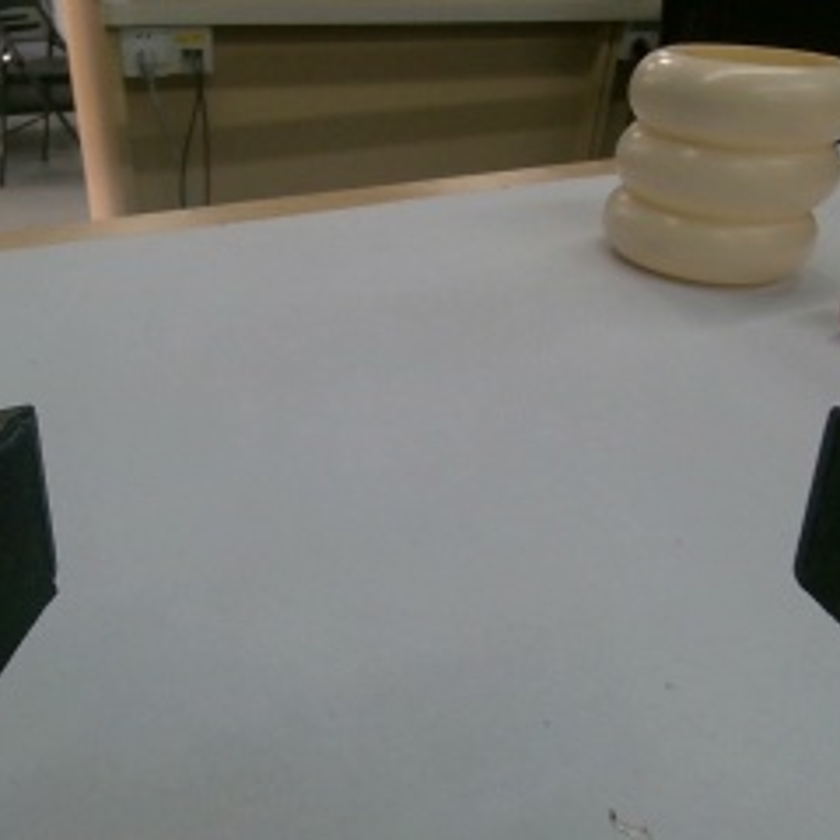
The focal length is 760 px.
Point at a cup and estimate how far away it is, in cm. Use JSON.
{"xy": [747, 113], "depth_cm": 32.8}
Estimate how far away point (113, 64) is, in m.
1.420
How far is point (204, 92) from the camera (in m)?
1.495
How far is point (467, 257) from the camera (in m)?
0.405
